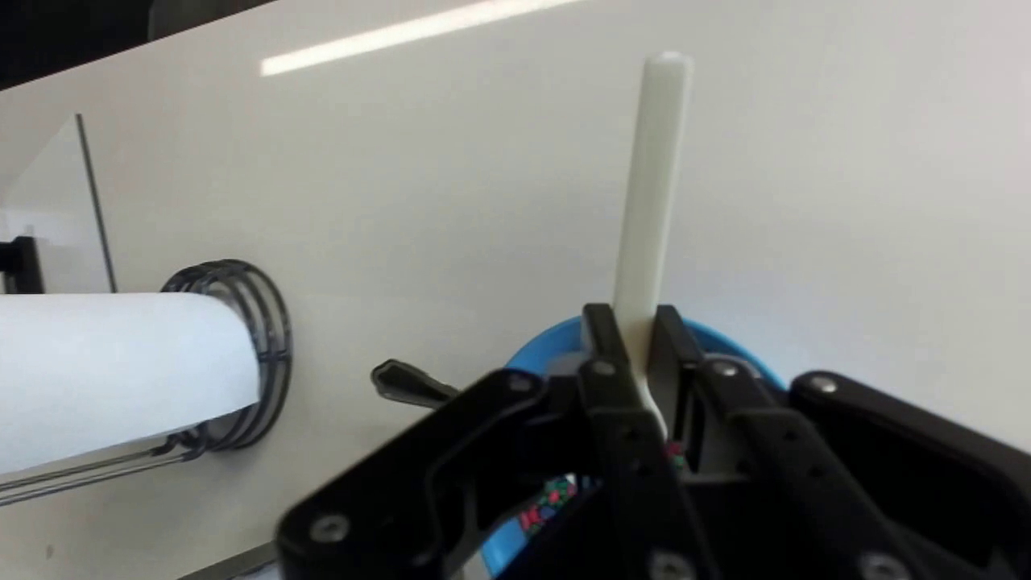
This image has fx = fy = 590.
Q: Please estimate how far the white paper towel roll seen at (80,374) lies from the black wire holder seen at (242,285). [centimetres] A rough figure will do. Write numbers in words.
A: fifteen centimetres
